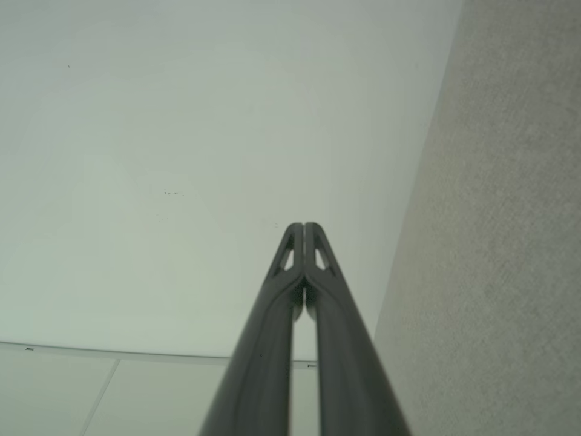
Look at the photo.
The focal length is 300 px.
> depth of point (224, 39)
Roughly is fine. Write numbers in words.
Twenty inches
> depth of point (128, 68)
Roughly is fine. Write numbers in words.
Twenty-two inches
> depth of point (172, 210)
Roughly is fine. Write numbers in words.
Twenty-nine inches
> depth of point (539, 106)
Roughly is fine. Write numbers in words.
Six inches
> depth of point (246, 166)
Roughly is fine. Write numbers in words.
Twenty-six inches
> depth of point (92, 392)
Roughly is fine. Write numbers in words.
Thirty-two inches
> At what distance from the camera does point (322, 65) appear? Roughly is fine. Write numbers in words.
Twenty-one inches
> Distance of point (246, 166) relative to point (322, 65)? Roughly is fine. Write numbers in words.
Ten inches
